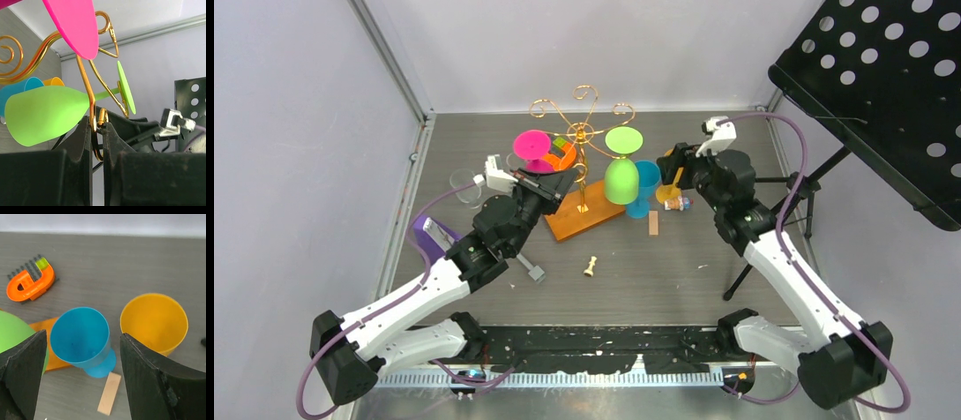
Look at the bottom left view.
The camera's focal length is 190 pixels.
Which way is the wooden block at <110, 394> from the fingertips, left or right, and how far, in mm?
Right by 50 millimetres

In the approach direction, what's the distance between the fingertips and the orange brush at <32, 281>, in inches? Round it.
Approx. 13 inches

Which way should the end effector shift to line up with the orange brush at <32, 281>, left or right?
Left

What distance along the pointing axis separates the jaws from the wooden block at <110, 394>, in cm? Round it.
Approx. 3 centimetres

